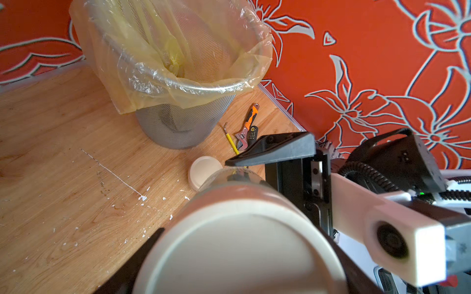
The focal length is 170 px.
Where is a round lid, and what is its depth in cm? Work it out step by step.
Position in the image: (206, 164)
Edges: (188, 182), (215, 158)
Apparent size = sqrt((215 - 188)^2 + (182 - 158)^2) = 36 px
Actual size: about 8.0 cm
Depth = focal length * actual size / apparent size = 170 * 8.0 / 36 = 37.8 cm
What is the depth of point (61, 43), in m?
0.400
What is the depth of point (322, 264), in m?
0.063
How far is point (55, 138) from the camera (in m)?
0.363
